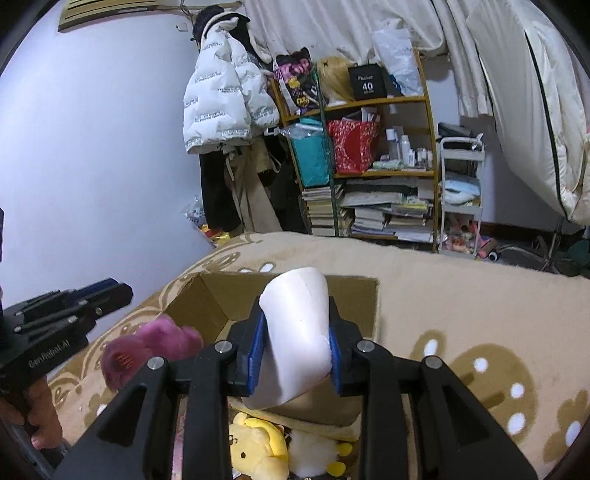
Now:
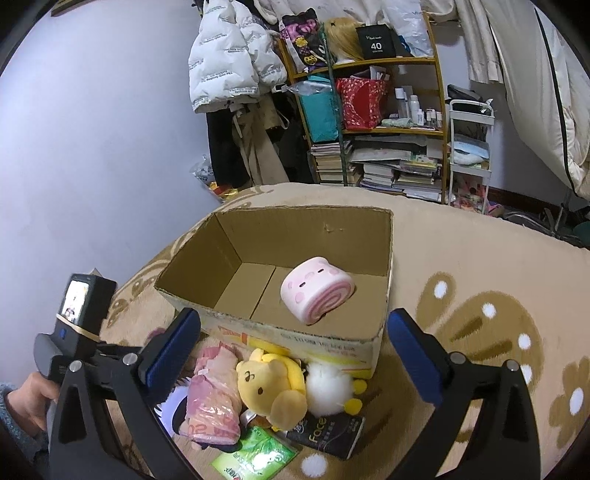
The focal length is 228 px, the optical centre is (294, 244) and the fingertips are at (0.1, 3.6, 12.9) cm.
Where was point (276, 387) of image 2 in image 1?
[258, 453]
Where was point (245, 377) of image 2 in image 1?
[229, 440]
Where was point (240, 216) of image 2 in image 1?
[225, 279]
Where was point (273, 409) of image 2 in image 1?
[255, 472]
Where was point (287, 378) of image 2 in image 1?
[268, 445]
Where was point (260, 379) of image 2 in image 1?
[242, 443]
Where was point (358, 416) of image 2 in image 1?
[342, 476]
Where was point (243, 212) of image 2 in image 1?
[228, 276]
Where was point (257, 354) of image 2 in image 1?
[241, 417]
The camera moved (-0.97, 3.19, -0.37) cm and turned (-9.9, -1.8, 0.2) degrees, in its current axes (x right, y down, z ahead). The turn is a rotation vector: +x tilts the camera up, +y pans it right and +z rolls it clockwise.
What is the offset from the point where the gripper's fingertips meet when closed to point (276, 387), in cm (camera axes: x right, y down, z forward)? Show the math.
Same point in image 1: (258, 453)
Lens distortion: too large to triangulate
Depth ≈ 16.1 cm
Right of the camera ≈ -1.4 cm
Down from the camera ≈ 11.7 cm
From the fingertips = (right, down, depth) − fingertips = (-1.4, 11.7, 16.1) − (0.1, 3.6, 12.9) = (-1.5, 8.1, 3.2) cm
Between the fingers? no
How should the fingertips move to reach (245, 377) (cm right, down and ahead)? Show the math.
Same point in image 1: (229, 440)
Lens distortion: too large to triangulate
Depth ≈ 18.8 cm
Right of the camera ≈ -4.7 cm
Down from the camera ≈ 12.7 cm
From the fingertips = (right, down, depth) − fingertips = (-4.7, 12.7, 18.8) − (0.1, 3.6, 12.9) = (-4.8, 9.1, 5.9) cm
Between the fingers? no
